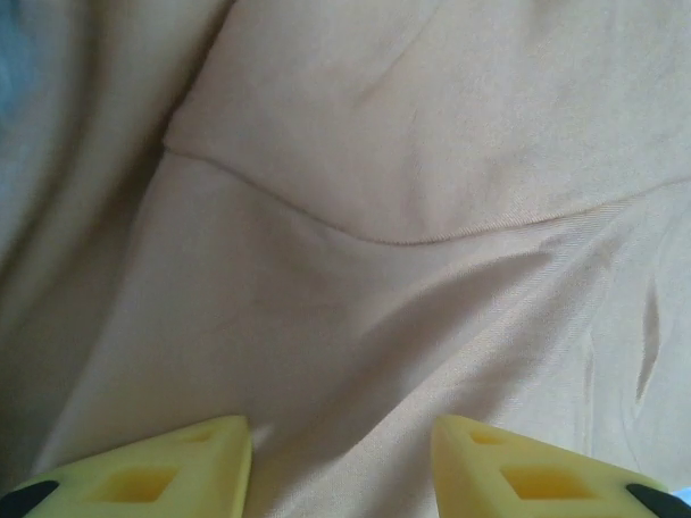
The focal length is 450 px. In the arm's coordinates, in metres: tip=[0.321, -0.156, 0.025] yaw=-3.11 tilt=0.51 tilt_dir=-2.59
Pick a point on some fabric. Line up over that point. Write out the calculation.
Fabric: at (411, 207)
Where the gripper would land: (325, 424)
Gap right in the image ≈ 0.024 m
Gap up in the image ≈ 0.047 m
Image right, in the arm's axes = (cos(yaw), sin(yaw)) = (cos(-3.11), sin(-3.11)) = (-1.000, -0.032)
Image up, in the arm's axes = (-sin(yaw), cos(yaw)) = (0.032, -1.000)
Move = gap right × image right + gap up × image up = 0.024 × (-1.000, -0.032) + 0.047 × (0.032, -1.000) = (-0.022, -0.048) m
Goal = tip + move = (0.321, -0.156) + (-0.022, -0.048) = (0.299, -0.204) m
Distance to move = √((-0.022)² + (-0.048)²) = 0.053 m
Lined up already (within 0.02 m)? 0.053 ≥ 0.02, so no
